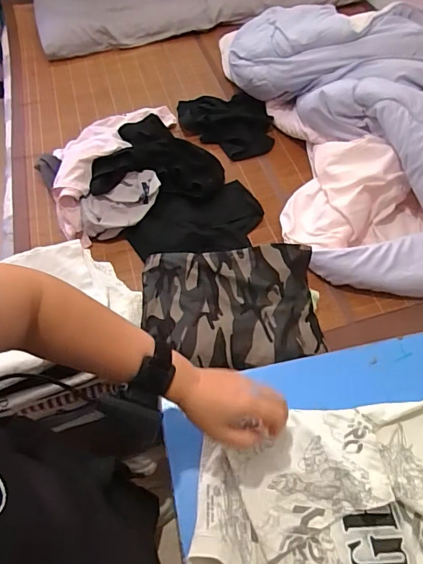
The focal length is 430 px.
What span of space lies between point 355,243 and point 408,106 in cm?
34.4

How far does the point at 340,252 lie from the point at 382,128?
1.154 feet

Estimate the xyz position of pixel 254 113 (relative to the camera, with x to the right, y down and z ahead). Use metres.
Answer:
(0.144, -0.572, 1.420)

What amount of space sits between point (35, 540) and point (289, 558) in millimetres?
366

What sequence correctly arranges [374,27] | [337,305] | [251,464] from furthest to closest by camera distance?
1. [374,27]
2. [337,305]
3. [251,464]

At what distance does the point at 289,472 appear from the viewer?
20.70 inches

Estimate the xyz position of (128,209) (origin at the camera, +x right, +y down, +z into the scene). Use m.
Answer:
(-0.230, -0.202, 1.163)

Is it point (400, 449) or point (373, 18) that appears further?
point (373, 18)

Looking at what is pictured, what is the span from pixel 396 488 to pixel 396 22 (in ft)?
3.906

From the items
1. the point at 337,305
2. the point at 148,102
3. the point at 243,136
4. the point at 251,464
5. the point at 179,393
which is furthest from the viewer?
the point at 148,102

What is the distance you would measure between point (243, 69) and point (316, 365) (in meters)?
1.077

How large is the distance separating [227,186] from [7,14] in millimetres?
1474

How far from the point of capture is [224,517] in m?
0.500

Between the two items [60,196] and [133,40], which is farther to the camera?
[133,40]

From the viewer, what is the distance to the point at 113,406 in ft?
1.490

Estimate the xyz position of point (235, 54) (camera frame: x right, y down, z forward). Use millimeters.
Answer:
(76, -737, 1349)

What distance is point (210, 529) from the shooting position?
0.488 metres

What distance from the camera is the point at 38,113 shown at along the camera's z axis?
157.1 centimetres

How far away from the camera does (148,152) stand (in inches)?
49.41

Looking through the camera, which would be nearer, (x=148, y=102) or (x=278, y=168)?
(x=278, y=168)

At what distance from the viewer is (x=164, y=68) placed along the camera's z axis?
1696 millimetres

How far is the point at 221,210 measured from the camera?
1210 millimetres

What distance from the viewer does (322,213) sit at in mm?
1091
